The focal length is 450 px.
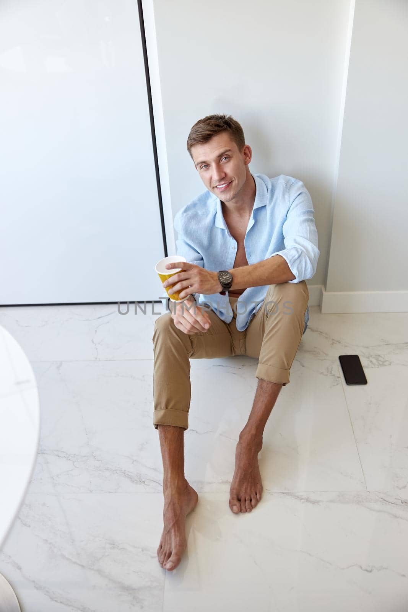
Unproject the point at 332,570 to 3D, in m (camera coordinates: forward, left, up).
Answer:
(1.15, -0.32, -0.67)

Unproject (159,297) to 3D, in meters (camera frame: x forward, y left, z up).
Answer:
(2.11, 0.21, 0.04)

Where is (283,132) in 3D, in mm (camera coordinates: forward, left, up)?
(1729, -302, 659)

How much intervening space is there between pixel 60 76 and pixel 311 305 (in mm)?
1433

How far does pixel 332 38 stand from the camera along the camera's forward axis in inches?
61.2

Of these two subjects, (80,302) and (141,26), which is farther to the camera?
(80,302)

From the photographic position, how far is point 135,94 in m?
1.75

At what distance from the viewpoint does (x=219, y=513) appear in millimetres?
1302

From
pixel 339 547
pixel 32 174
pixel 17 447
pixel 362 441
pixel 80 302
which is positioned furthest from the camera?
pixel 80 302

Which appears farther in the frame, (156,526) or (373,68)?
(373,68)

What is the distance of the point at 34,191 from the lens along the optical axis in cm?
200

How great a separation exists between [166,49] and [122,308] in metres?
1.17

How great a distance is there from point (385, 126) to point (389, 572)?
144 cm

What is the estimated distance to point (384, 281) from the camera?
2010 millimetres

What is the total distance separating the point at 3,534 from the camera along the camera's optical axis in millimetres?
691

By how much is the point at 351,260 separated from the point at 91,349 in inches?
47.0

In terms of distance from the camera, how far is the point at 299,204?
61.9 inches

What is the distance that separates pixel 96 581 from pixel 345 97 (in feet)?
5.59

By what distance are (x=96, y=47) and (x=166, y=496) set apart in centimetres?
155

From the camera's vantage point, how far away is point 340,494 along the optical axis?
52.0 inches

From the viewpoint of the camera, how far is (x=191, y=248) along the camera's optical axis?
1670 mm

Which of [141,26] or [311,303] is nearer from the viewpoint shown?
[141,26]

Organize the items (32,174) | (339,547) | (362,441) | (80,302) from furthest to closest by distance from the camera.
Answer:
(80,302), (32,174), (362,441), (339,547)
